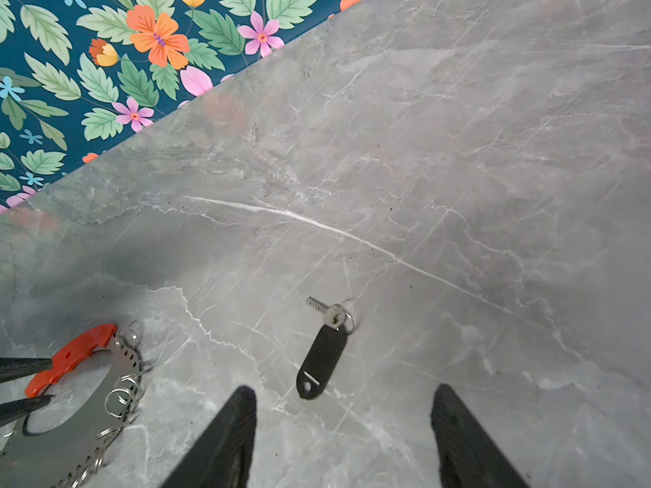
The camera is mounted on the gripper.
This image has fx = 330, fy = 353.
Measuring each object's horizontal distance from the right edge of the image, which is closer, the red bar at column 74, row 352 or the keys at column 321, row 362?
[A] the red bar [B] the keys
[B] the keys
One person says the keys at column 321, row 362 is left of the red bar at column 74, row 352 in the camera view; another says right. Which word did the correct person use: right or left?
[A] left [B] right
[B] right
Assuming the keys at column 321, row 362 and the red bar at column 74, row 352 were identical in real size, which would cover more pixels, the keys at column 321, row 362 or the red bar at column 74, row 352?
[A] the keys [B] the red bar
[A] the keys
